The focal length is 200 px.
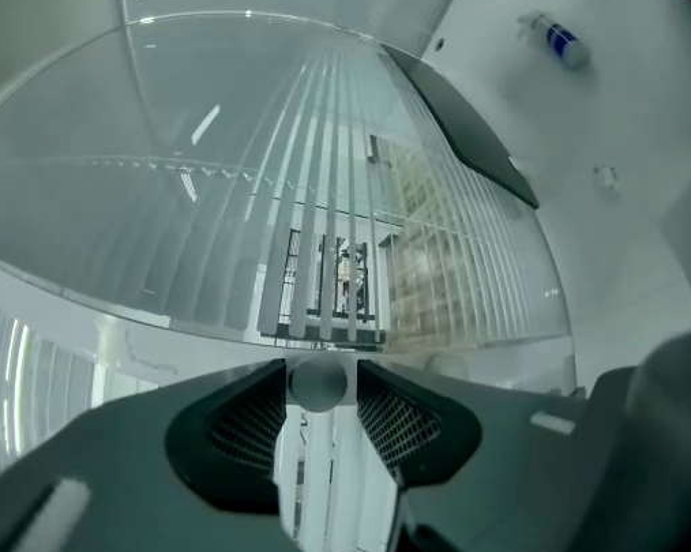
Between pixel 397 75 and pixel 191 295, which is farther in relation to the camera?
pixel 397 75

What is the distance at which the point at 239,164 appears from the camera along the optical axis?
177 millimetres

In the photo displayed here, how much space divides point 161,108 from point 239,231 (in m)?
0.26

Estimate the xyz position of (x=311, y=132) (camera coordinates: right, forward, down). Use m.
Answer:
(-0.041, 0.229, -0.186)

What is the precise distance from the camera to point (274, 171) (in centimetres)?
18.8

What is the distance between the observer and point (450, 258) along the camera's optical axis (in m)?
0.21

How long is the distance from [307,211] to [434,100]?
372 mm

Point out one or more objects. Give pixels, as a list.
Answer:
- thin grey rod (319, 383)

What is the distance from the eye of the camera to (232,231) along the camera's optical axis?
152 mm

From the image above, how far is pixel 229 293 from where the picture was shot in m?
0.14

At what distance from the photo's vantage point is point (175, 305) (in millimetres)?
117

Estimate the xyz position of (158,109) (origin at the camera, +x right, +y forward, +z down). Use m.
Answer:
(-0.253, 0.163, -0.230)

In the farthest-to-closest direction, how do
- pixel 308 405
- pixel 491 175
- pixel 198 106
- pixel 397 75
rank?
1. pixel 397 75
2. pixel 491 175
3. pixel 198 106
4. pixel 308 405

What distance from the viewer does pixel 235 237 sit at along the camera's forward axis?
0.15 metres

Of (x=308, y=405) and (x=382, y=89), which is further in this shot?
(x=382, y=89)

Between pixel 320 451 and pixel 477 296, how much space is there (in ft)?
0.66

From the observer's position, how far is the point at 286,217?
17.3 centimetres

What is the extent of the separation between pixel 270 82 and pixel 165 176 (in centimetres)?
26.3
